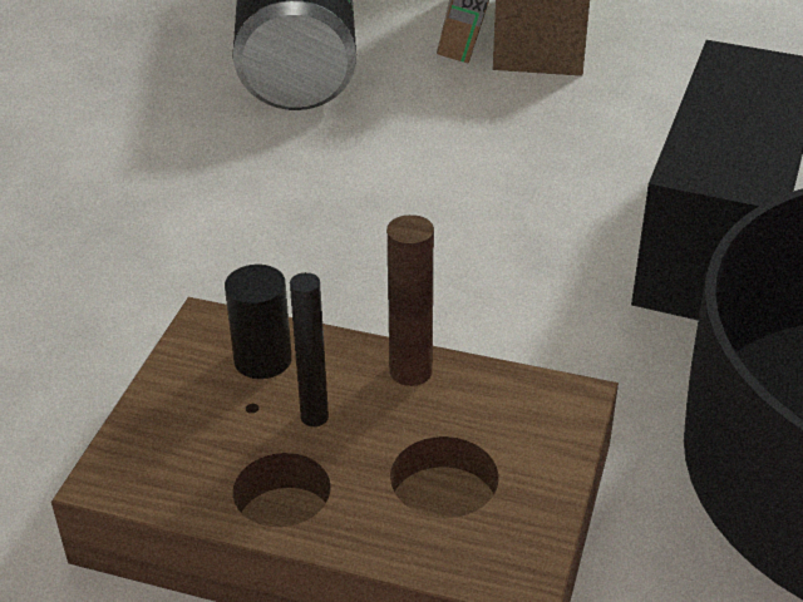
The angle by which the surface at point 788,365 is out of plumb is 90 deg.
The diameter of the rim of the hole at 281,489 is 3 centimetres.
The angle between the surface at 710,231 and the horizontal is 90 deg.
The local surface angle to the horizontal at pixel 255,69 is 90 deg.
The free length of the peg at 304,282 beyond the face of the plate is 5 centimetres.
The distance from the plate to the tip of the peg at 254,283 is 3 centimetres.
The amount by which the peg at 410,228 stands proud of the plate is 6 centimetres.
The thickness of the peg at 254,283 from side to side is 2 centimetres.
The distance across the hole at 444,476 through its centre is 3 centimetres.
